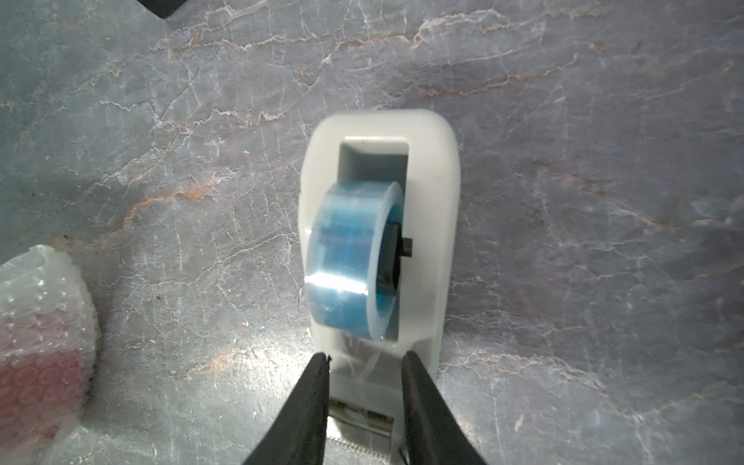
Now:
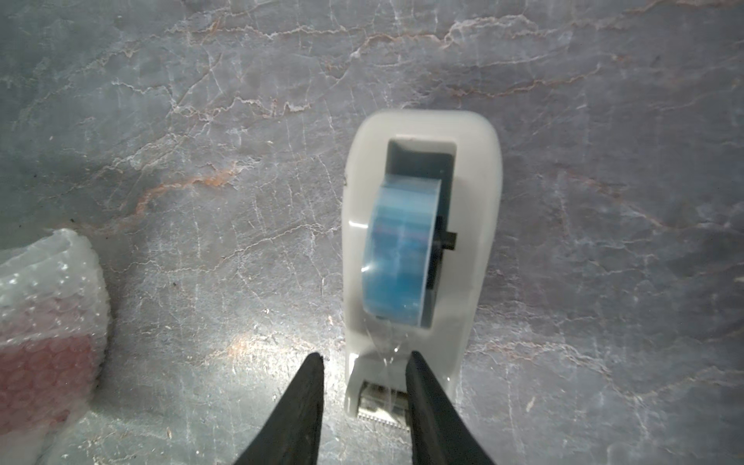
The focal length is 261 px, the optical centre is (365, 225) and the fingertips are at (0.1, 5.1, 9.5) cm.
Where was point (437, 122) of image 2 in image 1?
[389, 122]
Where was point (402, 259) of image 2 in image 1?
[347, 267]
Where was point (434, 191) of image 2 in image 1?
[381, 194]
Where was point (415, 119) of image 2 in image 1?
[366, 120]
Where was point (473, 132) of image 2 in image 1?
[425, 131]
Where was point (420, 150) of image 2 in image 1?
[375, 152]
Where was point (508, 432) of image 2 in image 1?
[497, 454]
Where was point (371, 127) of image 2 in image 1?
[323, 131]
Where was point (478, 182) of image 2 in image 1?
[432, 183]
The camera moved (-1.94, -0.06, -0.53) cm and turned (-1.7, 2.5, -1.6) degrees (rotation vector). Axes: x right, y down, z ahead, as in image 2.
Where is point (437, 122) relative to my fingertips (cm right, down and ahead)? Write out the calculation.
In image 1: (389, 122)
Lens distortion: small
Corrected for the turn = (389, 122) rotated by (1.7, -2.5, 1.6) degrees = (381, 114)
Disparity in x = 381 - 437 = -56 px
Pixels from centre = 381 - 365 = 16 px
Depth = (focal length * move right - pixels from centre * move ahead) / disparity = (261 * (-1.94) - 16 * (-0.53)) / (-56) = (-506.34 - (-8.48)) / (-56) = -497.86 / (-56) = 8.9 cm
Right of the camera: about 2.5 cm
Down from the camera: about -3.3 cm
Offset = (right, down, depth) - fingertips = (2.5, -3.3, 8.9) - (0.1, 5.1, 9.5) = (2.4, -8.4, -0.6) cm
If I closed now, would that point be between the fingertips? no
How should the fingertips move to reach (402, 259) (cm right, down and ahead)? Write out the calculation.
In image 1: (347, 267)
Lens distortion: small
Corrected for the turn = (347, 267) rotated by (1.7, -2.5, 1.6) degrees = (335, 259)
Disparity in x = 335 - 402 = -67 px
Pixels from centre = 335 - 365 = -30 px
Depth = (focal length * move right - pixels from centre * move ahead) / disparity = (261 * (-1.94) - (-30) * (-0.53)) / (-67) = (-506.34 - 15.9) / (-67) = -522.24 / (-67) = 7.8 cm
Right of the camera = (x - centre x) * depth / focal length = (402 - 365) * 7.8 / 261 = 1.1 cm
Down from the camera = (y - centre y) * depth / focal length = (259 - 225) * 7.8 / 261 = 1.0 cm
Offset = (right, down, depth) - fingertips = (1.1, 1.0, 7.8) - (0.1, 5.1, 9.5) = (1.0, -4.1, -1.7) cm
If I closed now, would that point be between the fingertips? no
